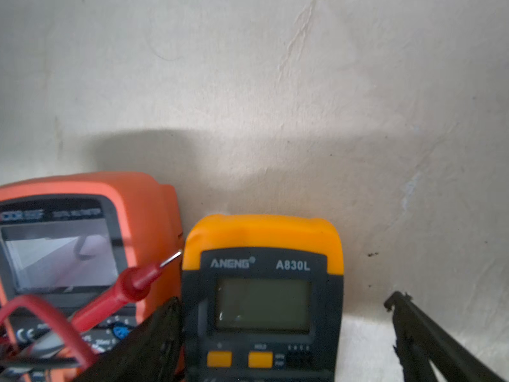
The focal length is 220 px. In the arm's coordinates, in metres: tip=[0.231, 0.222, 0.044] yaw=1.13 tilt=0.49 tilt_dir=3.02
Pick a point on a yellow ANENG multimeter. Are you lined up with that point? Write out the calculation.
Yellow ANENG multimeter: pixel (263, 265)
Spot straight below the gripper: (288, 311)
Error right in the image ≈ -0.010 m
Error up in the image ≈ 0.021 m
Image right, in the arm's axes = (cos(yaw), sin(yaw)) = (cos(1.13), sin(1.13)) = (0.427, 0.904)
Image up, in the arm's axes = (-sin(yaw), cos(yaw)) = (-0.904, 0.427)
Move = error right * image right + error up * image up = -0.010 * (0.427, 0.904) + 0.021 * (-0.904, 0.427) = (-0.023, 0.000) m
Goal = tip + move = (0.231, 0.222) + (-0.023, 0.000) = (0.208, 0.222) m
Length of the move = sqrt((-0.023)^2 + 0.000^2) = 0.023 m
Lined up (within 0.02 m)? 0.023 >= 0.02, so no
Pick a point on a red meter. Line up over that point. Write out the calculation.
Red meter: pixel (69, 228)
Spot straight below the gripper: (288, 311)
Error right in the image ≈ -0.096 m
Error up in the image ≈ 0.033 m
Image right, in the arm's axes = (cos(yaw), sin(yaw)) = (cos(1.13), sin(1.13)) = (0.427, 0.904)
Image up, in the arm's axes = (-sin(yaw), cos(yaw)) = (-0.904, 0.427)
Move = error right * image right + error up * image up = -0.096 * (0.427, 0.904) + 0.033 * (-0.904, 0.427) = (-0.071, -0.073) m
Goal = tip + move = (0.231, 0.222) + (-0.071, -0.073) = (0.160, 0.149) m
Length of the move = sqrt((-0.071)^2 + (-0.073)^2) = 0.102 m
Lined up before the move (within 0.02 m)? 0.102 >= 0.02, so no
